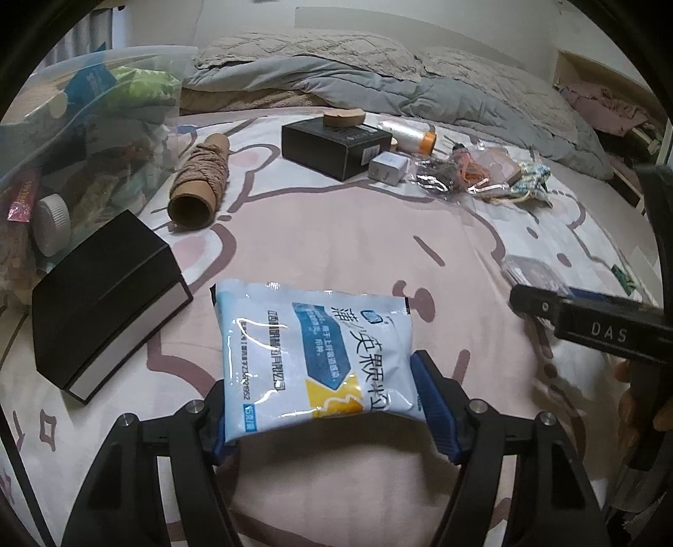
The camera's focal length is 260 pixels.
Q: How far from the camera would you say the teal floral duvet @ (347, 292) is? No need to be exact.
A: not in the image
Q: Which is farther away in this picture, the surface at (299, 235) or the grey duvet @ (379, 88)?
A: the grey duvet @ (379, 88)
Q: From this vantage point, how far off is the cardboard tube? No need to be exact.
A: approximately 196 mm
